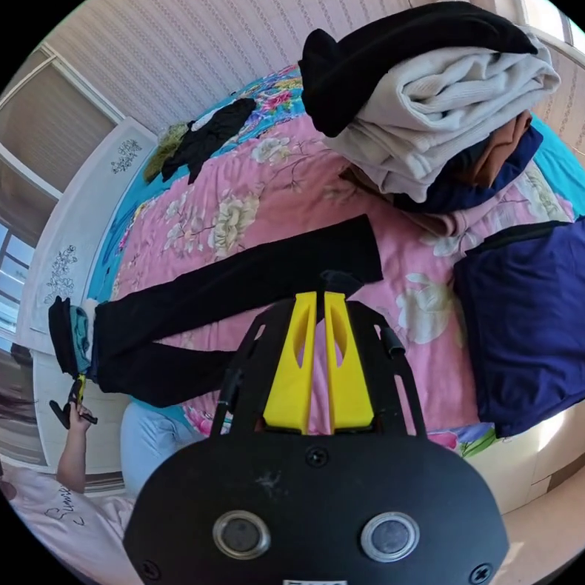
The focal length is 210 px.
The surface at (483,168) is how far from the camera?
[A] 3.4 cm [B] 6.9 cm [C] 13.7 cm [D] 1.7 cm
C
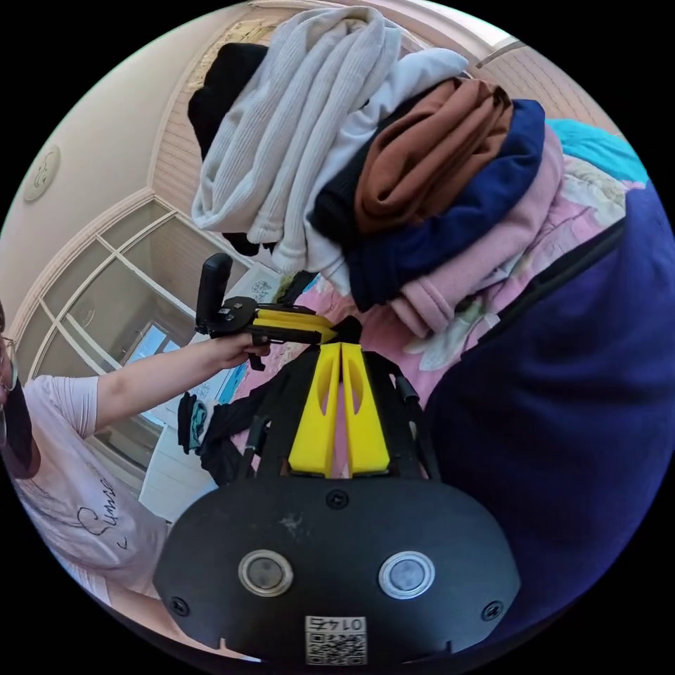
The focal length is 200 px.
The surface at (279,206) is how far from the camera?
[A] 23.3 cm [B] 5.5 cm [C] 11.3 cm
C
